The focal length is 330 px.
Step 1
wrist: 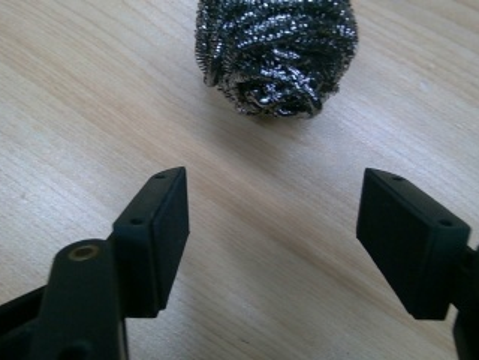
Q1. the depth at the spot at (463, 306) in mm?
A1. 67 mm

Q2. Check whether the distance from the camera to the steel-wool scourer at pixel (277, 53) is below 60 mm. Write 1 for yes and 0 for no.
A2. 0

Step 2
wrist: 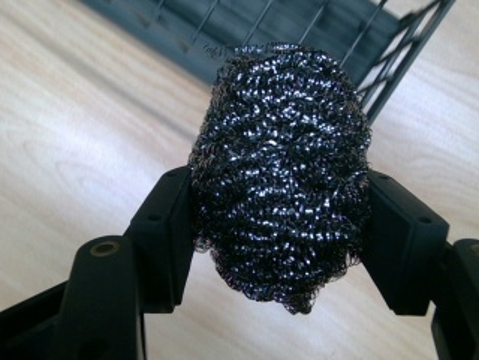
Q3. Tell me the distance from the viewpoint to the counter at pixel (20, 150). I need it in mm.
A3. 253 mm

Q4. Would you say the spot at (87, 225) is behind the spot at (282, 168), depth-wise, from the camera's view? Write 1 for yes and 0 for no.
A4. 1

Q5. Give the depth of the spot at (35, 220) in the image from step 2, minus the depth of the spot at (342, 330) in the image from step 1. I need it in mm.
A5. 134 mm

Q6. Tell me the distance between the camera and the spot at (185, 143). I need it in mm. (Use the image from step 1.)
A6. 133 mm

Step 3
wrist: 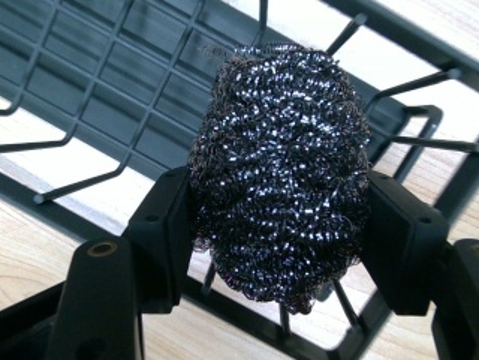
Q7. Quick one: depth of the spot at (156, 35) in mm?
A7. 152 mm

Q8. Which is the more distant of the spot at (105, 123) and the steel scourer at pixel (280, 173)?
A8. The spot at (105, 123)

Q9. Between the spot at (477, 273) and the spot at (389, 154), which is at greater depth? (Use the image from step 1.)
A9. The spot at (389, 154)

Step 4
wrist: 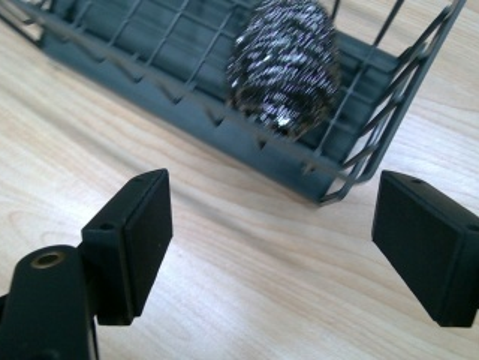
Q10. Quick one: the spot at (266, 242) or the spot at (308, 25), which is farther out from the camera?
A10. The spot at (266, 242)

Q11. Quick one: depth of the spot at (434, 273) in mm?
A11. 76 mm

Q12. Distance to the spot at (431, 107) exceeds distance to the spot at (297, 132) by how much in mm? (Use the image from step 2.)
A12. 161 mm

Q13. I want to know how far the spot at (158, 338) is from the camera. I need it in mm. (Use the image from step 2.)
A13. 259 mm

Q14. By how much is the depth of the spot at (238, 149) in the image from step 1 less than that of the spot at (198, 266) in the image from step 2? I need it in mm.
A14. 119 mm

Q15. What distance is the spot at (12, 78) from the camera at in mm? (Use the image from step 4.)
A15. 249 mm

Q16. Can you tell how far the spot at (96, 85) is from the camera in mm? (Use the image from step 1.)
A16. 136 mm

